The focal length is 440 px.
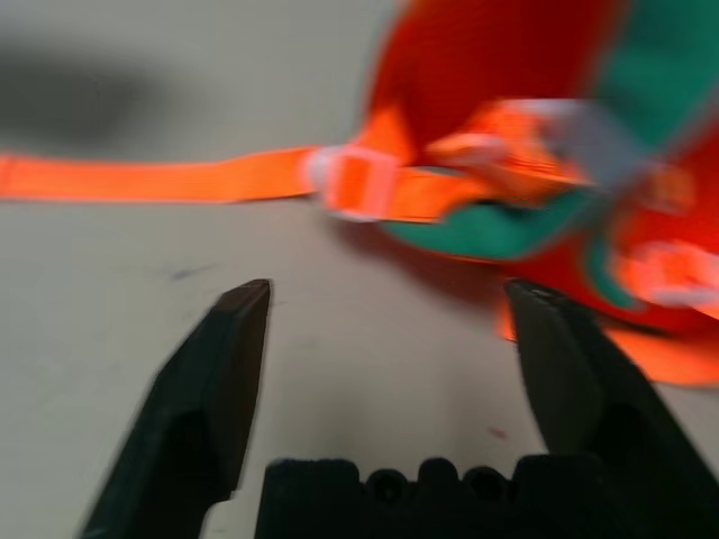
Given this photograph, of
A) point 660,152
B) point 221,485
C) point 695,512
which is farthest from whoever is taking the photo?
point 660,152

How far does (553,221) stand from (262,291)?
0.356 ft

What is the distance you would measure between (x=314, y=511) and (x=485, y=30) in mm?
176

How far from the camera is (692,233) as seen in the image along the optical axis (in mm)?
190

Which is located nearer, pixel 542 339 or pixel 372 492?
pixel 372 492

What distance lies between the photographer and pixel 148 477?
64mm

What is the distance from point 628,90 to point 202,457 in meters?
0.15

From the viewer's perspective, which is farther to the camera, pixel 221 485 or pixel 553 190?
pixel 553 190

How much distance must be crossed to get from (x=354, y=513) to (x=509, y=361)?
187 millimetres

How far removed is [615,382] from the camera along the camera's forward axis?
3.16 inches

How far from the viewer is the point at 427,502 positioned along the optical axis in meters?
0.06

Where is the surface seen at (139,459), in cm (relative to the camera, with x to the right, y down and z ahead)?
(-3.2, 2.9, 6.6)

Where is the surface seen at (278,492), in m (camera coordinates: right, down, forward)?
(-0.011, 0.032, 0.063)

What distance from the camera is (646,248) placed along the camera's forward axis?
19.3 cm

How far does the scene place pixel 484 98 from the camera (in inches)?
7.28

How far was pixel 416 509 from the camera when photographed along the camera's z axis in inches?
2.38

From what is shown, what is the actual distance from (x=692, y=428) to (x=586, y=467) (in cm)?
22.5

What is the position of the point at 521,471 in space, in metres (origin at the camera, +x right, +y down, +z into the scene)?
(0.025, 0.030, 0.066)

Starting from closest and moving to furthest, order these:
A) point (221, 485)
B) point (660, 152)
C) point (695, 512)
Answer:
point (695, 512) < point (221, 485) < point (660, 152)

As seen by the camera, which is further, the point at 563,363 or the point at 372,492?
the point at 563,363

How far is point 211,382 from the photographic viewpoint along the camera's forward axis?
80 mm

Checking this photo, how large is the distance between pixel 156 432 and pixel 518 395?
190 mm

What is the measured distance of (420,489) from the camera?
6.4 centimetres
